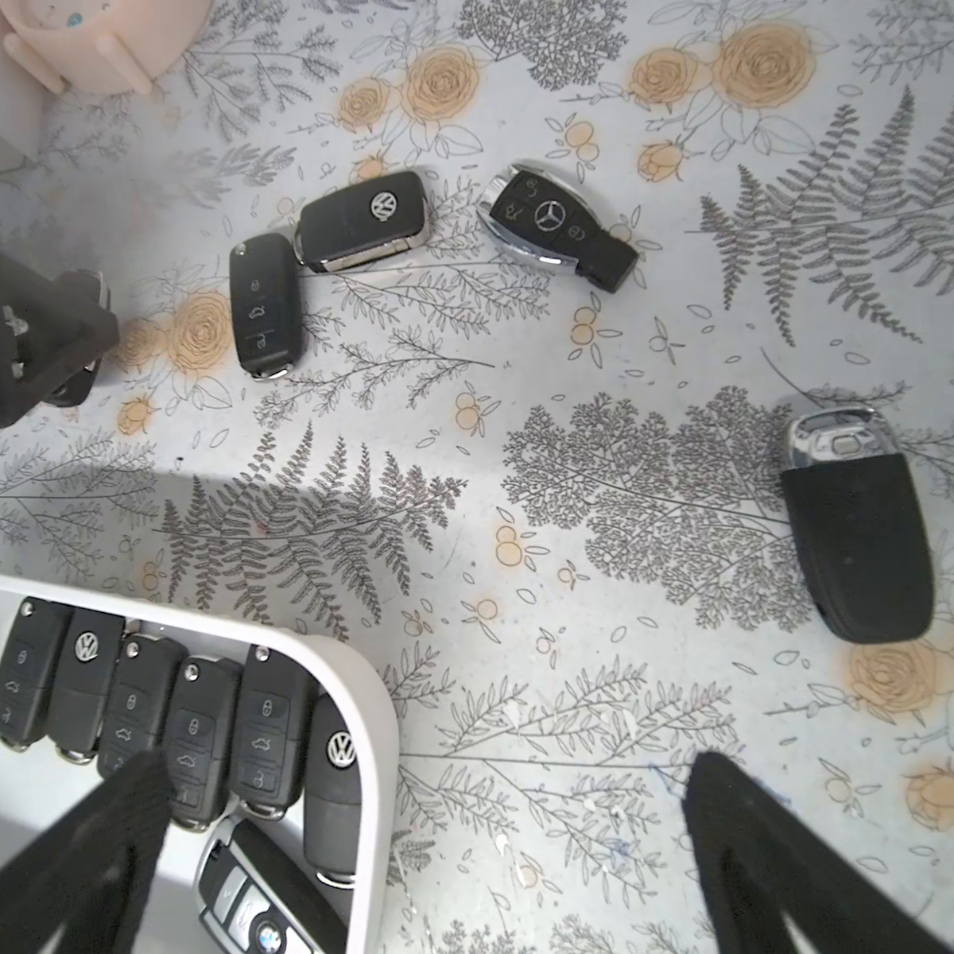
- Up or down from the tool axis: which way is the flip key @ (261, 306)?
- up
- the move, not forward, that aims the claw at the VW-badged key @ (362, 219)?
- left: 0.033m, up: 0.077m
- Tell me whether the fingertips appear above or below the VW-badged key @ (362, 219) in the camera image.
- below
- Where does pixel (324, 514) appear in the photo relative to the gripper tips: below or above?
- above
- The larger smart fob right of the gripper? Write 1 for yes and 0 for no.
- 1
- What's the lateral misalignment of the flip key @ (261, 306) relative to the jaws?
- left: 0.082m
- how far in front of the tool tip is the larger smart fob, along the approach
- 0.101m
